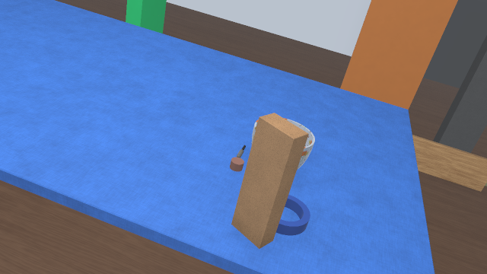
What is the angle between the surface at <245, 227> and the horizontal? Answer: 90°.
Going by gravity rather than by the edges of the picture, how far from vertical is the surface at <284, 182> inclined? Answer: 0°.
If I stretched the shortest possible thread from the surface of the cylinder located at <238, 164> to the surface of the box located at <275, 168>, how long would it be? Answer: 16.1 centimeters.
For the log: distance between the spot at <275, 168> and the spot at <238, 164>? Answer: 28.1 centimeters.
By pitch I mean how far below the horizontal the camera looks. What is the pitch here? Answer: 29°.
